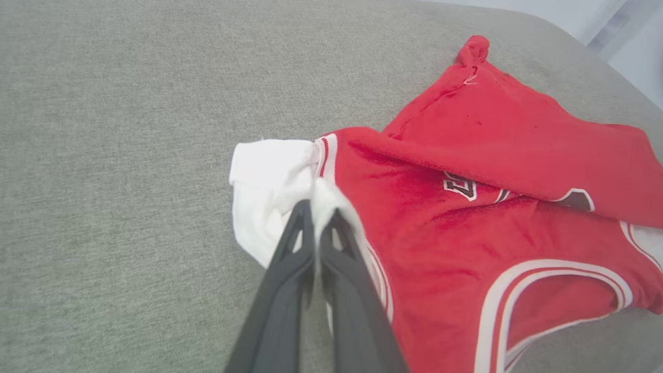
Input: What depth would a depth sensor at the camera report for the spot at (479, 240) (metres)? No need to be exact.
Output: I'd say 0.22 m.
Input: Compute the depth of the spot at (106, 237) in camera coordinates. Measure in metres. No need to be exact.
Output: Its depth is about 0.17 m.
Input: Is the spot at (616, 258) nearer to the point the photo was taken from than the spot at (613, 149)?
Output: Yes
